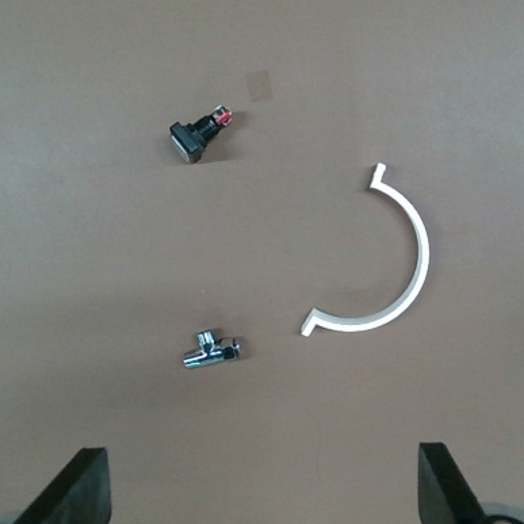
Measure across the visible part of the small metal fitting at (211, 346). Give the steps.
Actual size ≈ 5.7 cm
Endpoints: (188, 351), (239, 342)
Size in pixels = √((239 - 188)² + (351 - 342)²) = 52 px
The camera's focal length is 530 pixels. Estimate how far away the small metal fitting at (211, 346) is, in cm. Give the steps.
Depth = focal length × actual size / size in pixels = 530 × 5.7 / 52 = 58.1 cm
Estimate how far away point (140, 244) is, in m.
0.56
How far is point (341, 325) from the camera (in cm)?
54.2
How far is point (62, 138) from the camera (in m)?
0.55
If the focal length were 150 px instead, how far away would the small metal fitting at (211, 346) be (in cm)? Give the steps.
Depth = focal length × actual size / size in pixels = 150 × 5.7 / 52 = 16.4 cm
